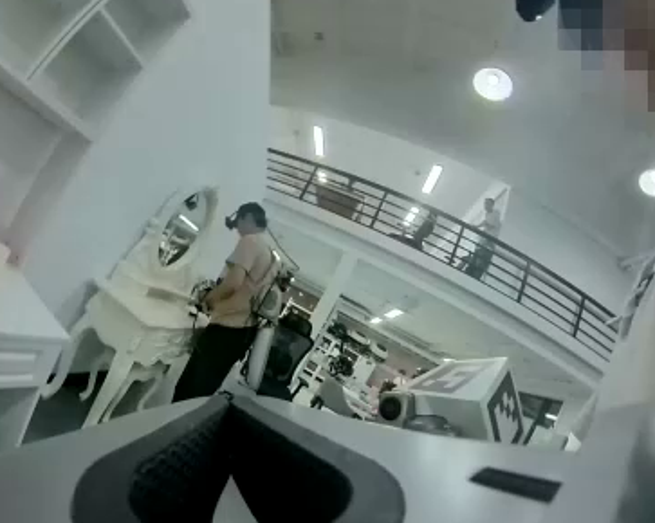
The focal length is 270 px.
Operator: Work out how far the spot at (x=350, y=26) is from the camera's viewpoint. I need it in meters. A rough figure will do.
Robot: Approximately 3.73 meters.
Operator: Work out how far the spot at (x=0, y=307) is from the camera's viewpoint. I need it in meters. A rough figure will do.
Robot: Approximately 0.31 meters.
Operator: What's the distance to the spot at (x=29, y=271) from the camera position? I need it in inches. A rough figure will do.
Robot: Approximately 26 inches.
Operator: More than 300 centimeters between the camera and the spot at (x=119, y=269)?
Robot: No.
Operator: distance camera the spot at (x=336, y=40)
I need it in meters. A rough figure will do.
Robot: Approximately 4.02 meters.
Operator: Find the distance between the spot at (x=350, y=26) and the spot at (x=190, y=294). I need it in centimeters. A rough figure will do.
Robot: Approximately 467 centimeters.
